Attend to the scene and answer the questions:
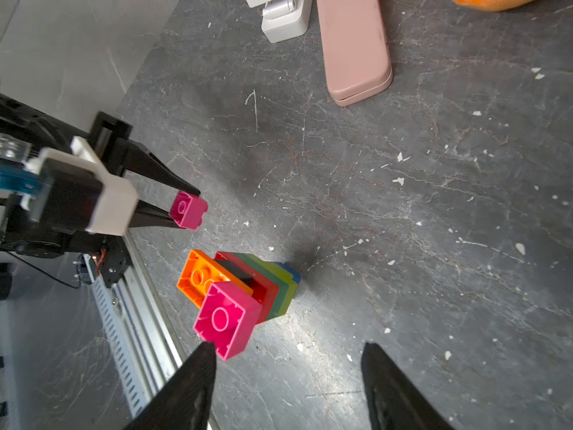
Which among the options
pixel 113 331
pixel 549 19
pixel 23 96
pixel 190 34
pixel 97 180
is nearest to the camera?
pixel 97 180

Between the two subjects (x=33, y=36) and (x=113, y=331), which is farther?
(x=33, y=36)

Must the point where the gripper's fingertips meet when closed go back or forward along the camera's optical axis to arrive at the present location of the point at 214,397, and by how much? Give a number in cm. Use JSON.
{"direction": "back", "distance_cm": 2.3}

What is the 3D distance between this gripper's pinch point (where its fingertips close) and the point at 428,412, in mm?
49

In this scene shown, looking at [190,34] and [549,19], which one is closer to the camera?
[549,19]

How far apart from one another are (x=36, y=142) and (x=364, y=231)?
30.5cm

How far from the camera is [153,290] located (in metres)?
0.41

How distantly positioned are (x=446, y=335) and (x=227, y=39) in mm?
507

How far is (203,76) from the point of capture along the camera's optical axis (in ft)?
1.44

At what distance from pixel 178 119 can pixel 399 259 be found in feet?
1.42

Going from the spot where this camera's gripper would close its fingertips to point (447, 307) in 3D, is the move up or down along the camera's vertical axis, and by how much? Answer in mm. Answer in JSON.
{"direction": "down", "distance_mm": 27}

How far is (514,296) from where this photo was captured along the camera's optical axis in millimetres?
196

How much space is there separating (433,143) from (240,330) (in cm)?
24.4

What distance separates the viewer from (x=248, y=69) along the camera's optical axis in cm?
38.9

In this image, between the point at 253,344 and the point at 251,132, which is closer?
the point at 253,344

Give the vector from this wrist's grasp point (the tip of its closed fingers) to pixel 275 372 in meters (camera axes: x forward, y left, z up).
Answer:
(0.187, 0.016, -0.120)

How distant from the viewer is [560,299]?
18.4cm

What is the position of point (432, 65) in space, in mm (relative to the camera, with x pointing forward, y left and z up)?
(258, -158, 151)

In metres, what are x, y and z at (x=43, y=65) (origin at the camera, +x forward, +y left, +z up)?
(0.520, 0.512, 0.294)

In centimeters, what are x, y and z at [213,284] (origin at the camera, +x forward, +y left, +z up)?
(16.9, 5.1, -4.5)

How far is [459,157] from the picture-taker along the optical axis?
231 millimetres

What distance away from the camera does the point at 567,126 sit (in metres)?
0.20

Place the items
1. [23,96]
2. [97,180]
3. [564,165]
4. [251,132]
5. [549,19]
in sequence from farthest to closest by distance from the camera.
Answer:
[23,96] > [251,132] > [549,19] > [564,165] > [97,180]

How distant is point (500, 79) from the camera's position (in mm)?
227

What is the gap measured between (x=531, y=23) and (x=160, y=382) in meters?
0.59

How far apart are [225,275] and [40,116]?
205 mm

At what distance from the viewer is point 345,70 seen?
0.27 m
